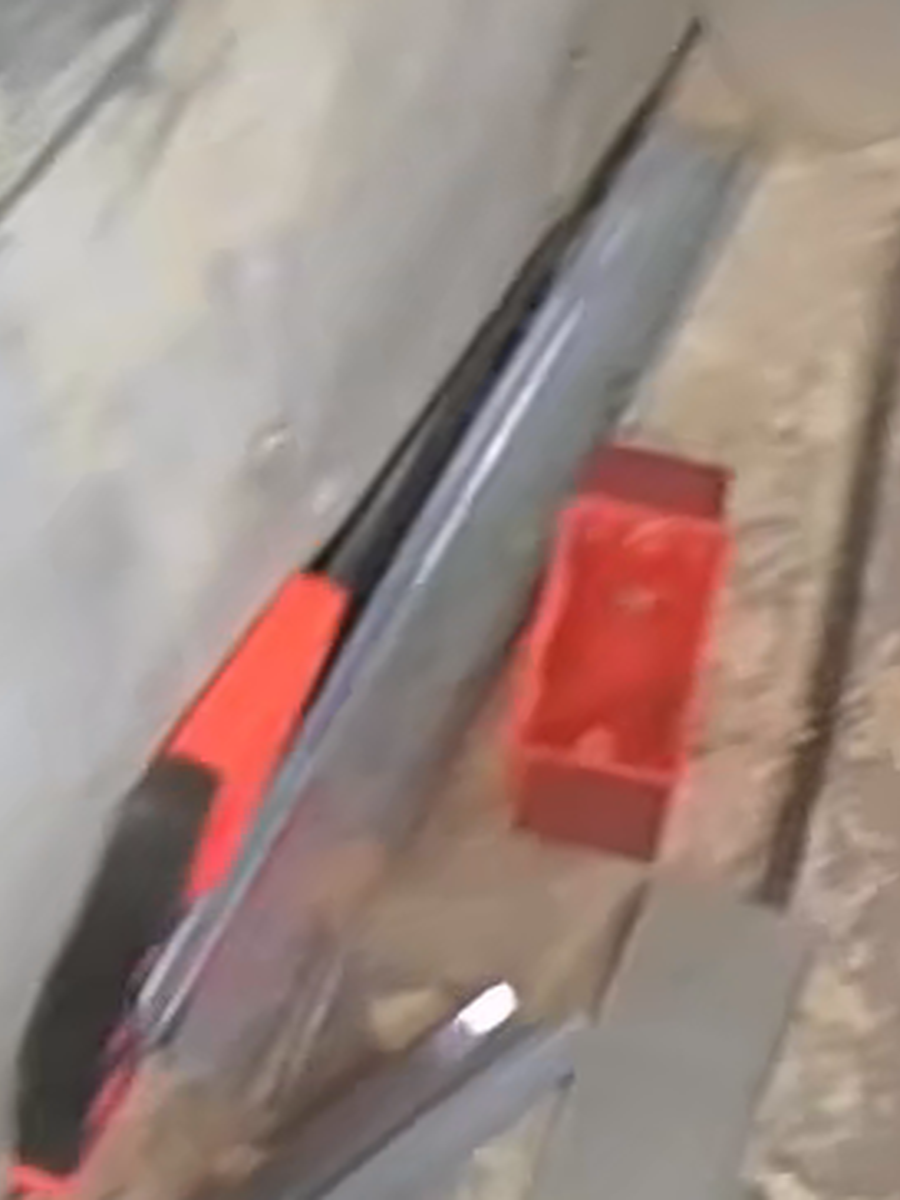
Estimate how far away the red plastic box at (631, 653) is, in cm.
67.8
